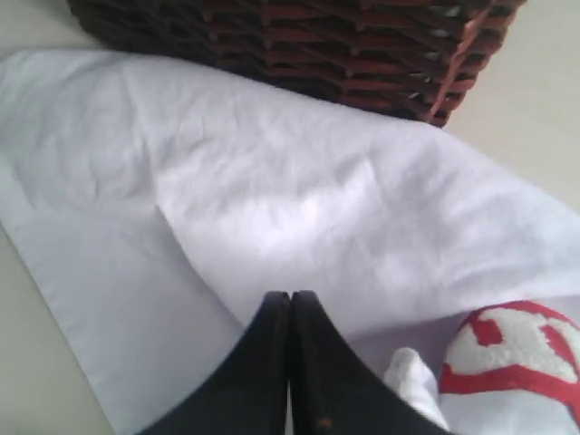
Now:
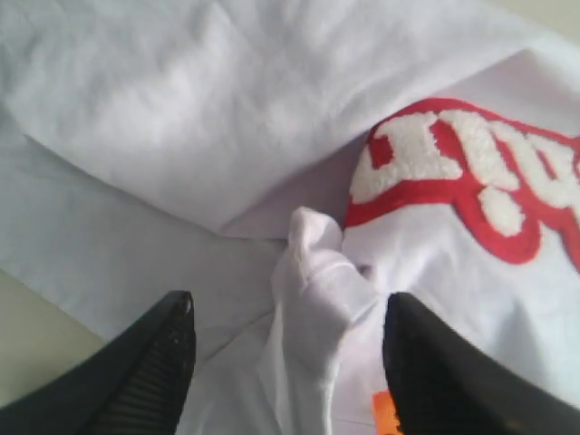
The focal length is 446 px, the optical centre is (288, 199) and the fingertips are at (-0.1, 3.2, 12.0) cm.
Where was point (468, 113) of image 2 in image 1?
[574, 329]
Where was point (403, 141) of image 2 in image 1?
[514, 330]
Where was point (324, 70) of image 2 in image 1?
[450, 240]
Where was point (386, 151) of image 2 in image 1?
[495, 334]
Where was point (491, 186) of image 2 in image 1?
out of view
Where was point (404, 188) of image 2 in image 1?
[518, 372]
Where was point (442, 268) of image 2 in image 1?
out of view
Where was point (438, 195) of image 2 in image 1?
[553, 391]
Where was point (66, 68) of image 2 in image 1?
[218, 168]
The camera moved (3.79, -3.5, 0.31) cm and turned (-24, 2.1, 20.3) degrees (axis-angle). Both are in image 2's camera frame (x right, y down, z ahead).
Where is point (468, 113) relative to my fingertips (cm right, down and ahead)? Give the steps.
Same point in image 1: (574, 329)
Lens distortion: small
Without the rotation = (574, 329) rotated by (24, -2.1, -20.3) degrees = (549, 38)
Shift in x = 549 − 468 = 81 px
Pixels from centre = 549 − 288 = 261 px
Depth = (focal length × move right − pixels from centre × move ahead) / shift = (446 × 3.79 − 261 × 0.31) / 81 = (1690.34 − 80.91) / 81 = 1609.43 / 81 = 19.9 cm
Right of the camera = (x − centre x) × depth / focal length = (468 − 288) × 19.9 / 446 = 8.0 cm
Down from the camera = (y − centre y) × depth / focal length = (113 − 199) × 19.9 / 446 = -3.8 cm
Offset = (right, down, depth) − fingertips = (8.0, -3.8, 19.9) − (-0.1, 3.2, 12.0) = (8.1, -7.0, 7.9) cm
Would closing now pinch that exact spot? no
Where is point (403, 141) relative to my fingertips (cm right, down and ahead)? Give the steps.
Same point in image 1: (514, 330)
Lens distortion: small
Without the rotation = (514, 330) rotated by (24, -2.1, -20.3) degrees = (493, 60)
Shift in x = 493 − 403 = 90 px
Pixels from centre = 493 − 288 = 205 px
Depth = (focal length × move right − pixels from centre × move ahead) / shift = (446 × 3.79 − 205 × 0.31) / 90 = (1690.34 − 63.55) / 90 = 1626.79 / 90 = 18.1 cm
Right of the camera = (x − centre x) × depth / focal length = (403 − 288) × 18.1 / 446 = 4.7 cm
Down from the camera = (y − centre y) × depth / focal length = (141 − 199) × 18.1 / 446 = -2.4 cm
Offset = (right, down, depth) − fingertips = (4.7, -2.4, 18.1) − (-0.1, 3.2, 12.0) = (4.8, -5.6, 6.1) cm
Would closing now pinch that exact spot? no
